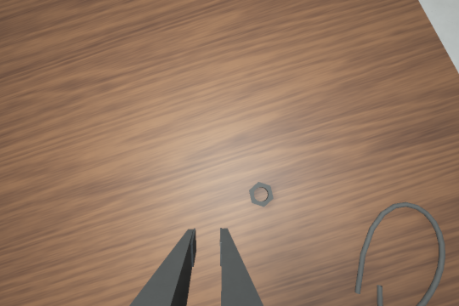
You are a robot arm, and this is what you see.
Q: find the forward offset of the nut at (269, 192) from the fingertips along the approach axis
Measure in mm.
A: 196 millimetres
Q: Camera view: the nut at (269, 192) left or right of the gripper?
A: Right
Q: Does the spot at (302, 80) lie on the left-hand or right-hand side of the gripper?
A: Right
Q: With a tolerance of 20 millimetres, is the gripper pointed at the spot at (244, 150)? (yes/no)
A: No
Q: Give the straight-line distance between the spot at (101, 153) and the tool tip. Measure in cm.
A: 32.6 centimetres
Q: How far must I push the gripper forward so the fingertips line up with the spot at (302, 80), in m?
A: 0.276 metres
